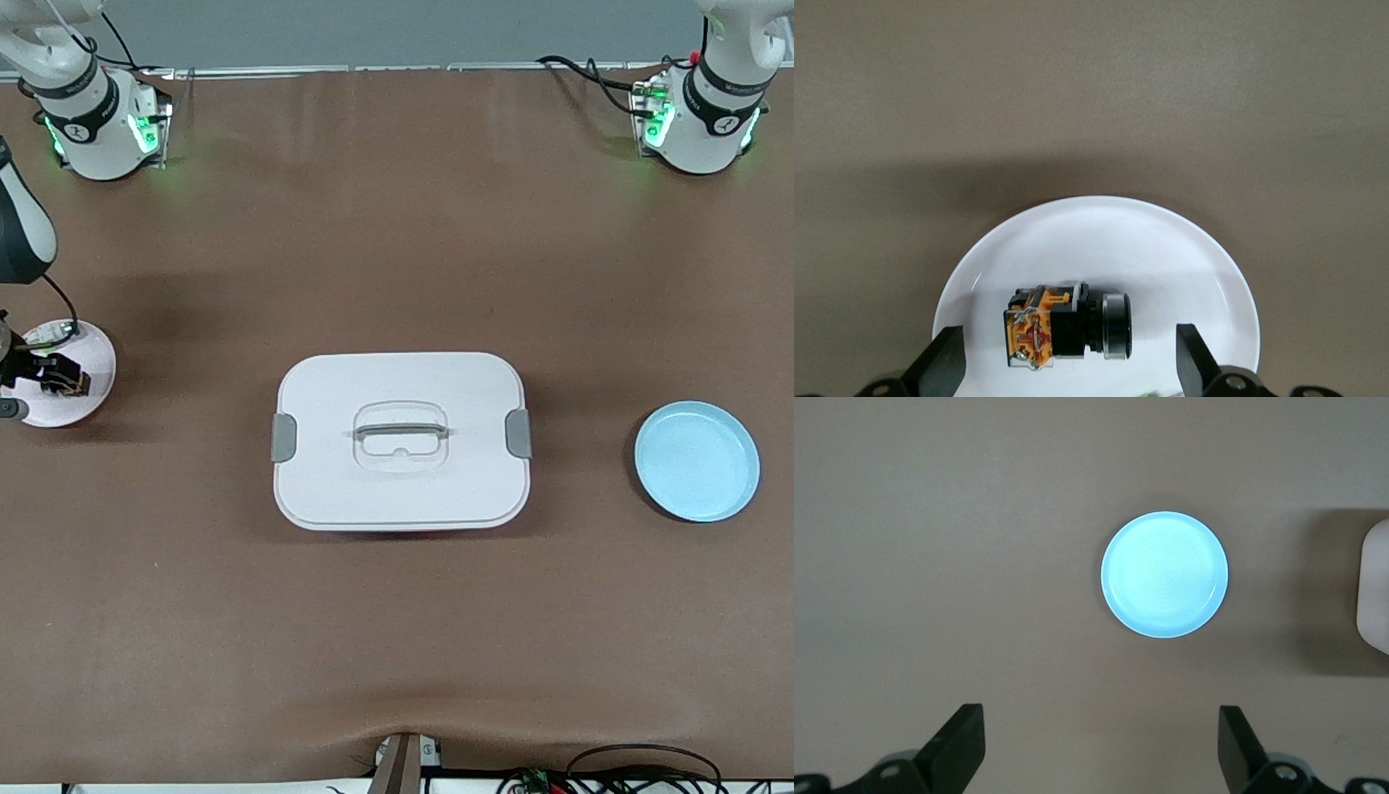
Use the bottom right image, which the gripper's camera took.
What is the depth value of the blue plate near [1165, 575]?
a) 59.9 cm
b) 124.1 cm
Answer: a
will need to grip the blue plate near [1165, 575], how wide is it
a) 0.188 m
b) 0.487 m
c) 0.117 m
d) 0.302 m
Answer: a
